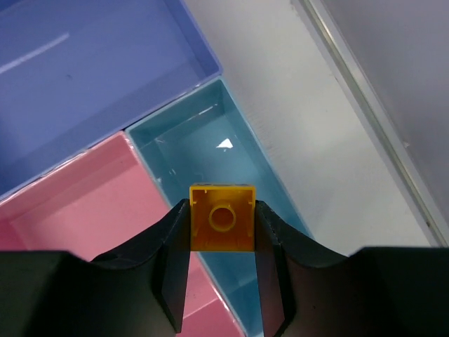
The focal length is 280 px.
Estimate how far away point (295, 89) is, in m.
0.25
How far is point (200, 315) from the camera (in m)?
0.25
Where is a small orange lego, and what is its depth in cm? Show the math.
Pixel: (222, 208)
Edges: (222, 184), (222, 250)
Size in pixels = 250 − 184 = 66 px
True size ≈ 3.1 cm
Depth = focal length × true size / size in pixels = 280 × 3.1 / 66 = 13.2 cm
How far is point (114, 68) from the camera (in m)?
0.24
